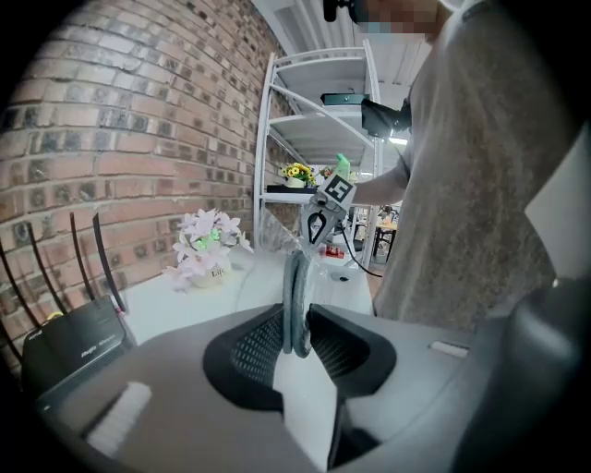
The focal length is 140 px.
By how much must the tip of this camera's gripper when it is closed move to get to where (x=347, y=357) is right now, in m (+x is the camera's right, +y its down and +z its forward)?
(0.024, 0.019, -0.047)

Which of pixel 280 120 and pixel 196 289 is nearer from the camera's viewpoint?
pixel 196 289

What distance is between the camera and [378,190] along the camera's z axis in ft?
1.20

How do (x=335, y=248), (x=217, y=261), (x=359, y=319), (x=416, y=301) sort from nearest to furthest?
1. (x=359, y=319)
2. (x=416, y=301)
3. (x=217, y=261)
4. (x=335, y=248)

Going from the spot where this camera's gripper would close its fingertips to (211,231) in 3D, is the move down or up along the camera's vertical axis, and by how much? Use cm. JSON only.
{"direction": "up", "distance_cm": 6.1}

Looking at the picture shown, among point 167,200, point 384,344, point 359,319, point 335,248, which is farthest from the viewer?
point 335,248

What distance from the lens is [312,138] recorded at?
2.702 ft

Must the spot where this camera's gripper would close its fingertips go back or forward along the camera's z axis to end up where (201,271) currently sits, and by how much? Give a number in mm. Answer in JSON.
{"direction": "forward", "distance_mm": 161}

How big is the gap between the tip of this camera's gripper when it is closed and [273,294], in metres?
0.26

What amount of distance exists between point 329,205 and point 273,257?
1.099 ft

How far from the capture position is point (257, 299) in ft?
1.02

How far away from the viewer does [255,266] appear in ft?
1.57

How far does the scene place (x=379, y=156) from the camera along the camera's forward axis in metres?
0.48

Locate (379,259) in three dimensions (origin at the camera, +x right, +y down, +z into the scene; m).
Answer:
(1.757, 0.499, 2.564)

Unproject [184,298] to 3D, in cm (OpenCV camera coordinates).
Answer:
(-26.5, 15.6, 26.8)

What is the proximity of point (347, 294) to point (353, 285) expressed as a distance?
0.06 metres

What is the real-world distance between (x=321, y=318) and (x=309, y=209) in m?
0.30

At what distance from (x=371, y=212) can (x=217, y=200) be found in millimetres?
651

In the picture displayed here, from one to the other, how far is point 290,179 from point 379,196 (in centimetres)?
52.8

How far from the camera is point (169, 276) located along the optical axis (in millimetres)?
338

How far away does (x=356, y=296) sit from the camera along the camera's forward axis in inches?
13.54

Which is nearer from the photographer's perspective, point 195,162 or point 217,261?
point 217,261

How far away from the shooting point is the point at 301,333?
3.79 inches

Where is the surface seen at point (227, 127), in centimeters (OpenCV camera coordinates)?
(-29.0, -47.2, 48.6)

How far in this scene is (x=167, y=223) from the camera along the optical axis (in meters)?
0.35

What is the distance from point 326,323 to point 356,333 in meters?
0.03

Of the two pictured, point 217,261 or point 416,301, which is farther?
point 217,261
